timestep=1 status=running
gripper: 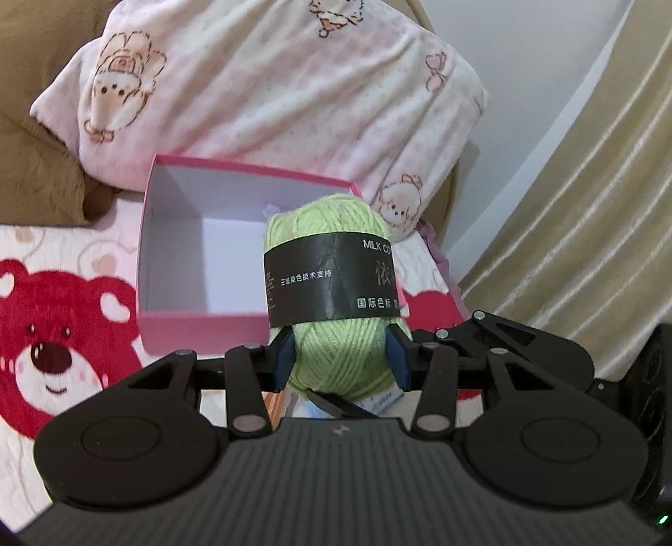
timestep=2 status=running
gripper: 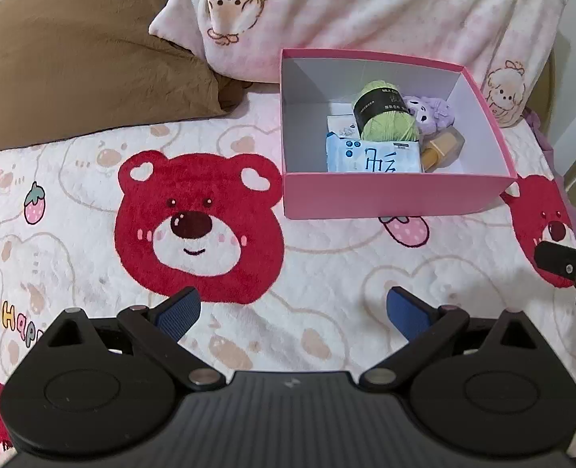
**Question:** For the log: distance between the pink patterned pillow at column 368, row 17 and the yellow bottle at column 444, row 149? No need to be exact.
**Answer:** They're about 0.22 m apart.

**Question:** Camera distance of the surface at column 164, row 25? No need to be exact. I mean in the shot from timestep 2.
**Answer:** Looks like 0.32 m.

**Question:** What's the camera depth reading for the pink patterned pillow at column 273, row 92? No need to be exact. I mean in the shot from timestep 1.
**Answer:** That's 0.36 m.

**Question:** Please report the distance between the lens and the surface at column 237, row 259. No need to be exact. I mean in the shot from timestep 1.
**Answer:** That's 0.41 m.

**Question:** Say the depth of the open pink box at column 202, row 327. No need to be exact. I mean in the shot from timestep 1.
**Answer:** 0.26 m, roughly.

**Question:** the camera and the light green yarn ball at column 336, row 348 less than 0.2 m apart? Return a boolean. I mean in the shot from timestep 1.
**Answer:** true

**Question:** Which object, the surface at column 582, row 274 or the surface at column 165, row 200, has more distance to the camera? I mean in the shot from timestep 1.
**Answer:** the surface at column 582, row 274

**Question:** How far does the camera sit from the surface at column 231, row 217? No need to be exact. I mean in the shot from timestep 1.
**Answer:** Roughly 0.44 m from the viewpoint.

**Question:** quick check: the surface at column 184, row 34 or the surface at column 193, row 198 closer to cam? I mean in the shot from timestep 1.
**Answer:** The surface at column 184, row 34, I think.

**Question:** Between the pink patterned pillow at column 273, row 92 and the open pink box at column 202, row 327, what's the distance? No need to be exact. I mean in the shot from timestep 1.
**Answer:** About 0.30 m, straight-line.

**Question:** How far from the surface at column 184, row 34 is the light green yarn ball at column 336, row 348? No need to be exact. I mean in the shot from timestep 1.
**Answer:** Just about 0.36 m.

